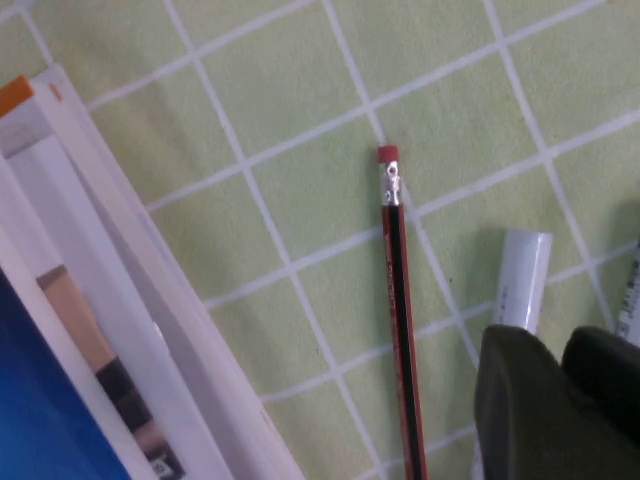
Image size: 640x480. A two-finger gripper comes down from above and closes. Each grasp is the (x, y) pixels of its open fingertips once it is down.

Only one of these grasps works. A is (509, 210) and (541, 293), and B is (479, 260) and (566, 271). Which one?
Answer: B

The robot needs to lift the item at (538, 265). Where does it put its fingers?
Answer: [[470, 273], [573, 281]]

